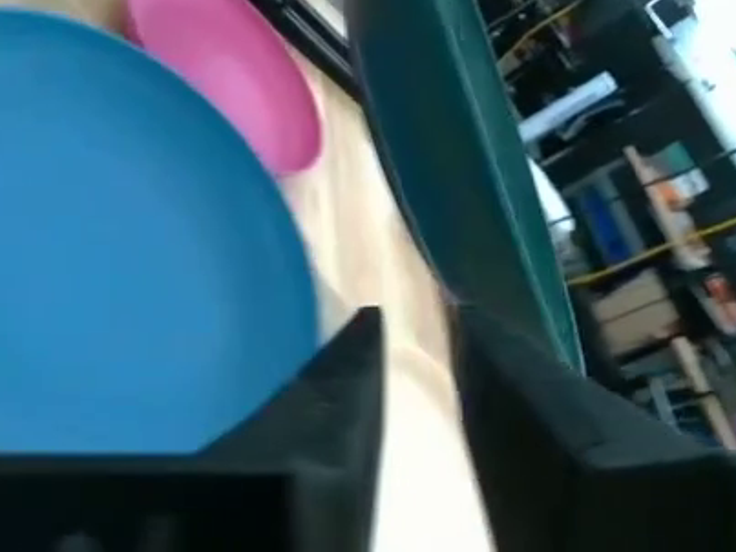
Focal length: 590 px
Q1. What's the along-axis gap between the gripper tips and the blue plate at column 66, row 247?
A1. Estimated 0.105m.

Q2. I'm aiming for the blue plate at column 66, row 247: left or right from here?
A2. Left.

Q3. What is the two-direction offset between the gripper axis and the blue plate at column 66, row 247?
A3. Move the gripper 0.123m to the left and 0.028m down.

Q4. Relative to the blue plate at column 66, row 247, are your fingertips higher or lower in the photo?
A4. In the photo, the fingertips appear lower than the blue plate at column 66, row 247.

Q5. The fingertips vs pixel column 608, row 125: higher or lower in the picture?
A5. The fingertips are lower in the picture.

